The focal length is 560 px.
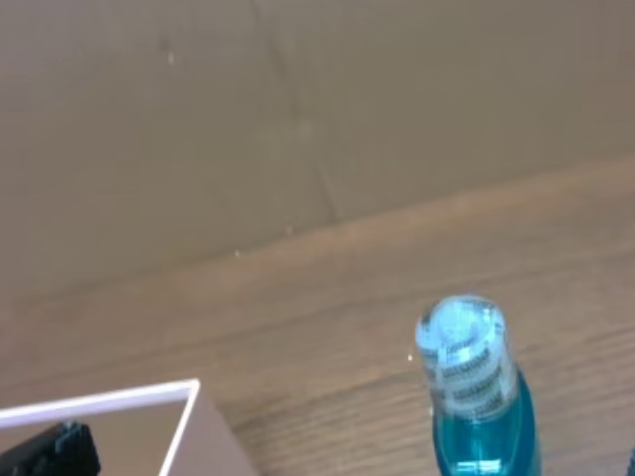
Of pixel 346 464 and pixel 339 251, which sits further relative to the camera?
pixel 339 251

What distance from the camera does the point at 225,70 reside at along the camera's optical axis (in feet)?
1.834

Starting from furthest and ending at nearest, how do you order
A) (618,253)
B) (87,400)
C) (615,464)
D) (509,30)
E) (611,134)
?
(611,134)
(509,30)
(618,253)
(87,400)
(615,464)

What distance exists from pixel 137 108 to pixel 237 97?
0.105 metres

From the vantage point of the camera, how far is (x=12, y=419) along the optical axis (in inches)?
14.39

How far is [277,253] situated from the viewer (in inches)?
24.75

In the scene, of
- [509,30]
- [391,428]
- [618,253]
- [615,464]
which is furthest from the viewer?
[509,30]

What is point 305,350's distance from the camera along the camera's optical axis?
0.478 meters

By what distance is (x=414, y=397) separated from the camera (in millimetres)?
396

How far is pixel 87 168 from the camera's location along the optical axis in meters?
0.631

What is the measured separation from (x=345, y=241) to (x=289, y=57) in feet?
0.636

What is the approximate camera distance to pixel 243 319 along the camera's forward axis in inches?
21.48

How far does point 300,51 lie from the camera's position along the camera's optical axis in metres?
0.543

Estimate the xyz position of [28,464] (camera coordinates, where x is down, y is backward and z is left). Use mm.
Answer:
(32, -80, 40)

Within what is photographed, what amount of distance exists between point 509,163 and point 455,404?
1.452ft

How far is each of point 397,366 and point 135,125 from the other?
1.218 ft

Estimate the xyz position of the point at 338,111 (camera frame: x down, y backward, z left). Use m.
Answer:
(-0.128, -0.572, -0.022)

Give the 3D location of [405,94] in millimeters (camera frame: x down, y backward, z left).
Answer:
(-143, -557, -89)

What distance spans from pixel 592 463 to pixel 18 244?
656mm

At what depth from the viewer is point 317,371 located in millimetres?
453

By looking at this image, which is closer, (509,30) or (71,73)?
(509,30)

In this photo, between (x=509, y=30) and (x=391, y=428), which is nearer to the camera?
(x=391, y=428)

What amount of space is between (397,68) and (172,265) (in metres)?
0.351
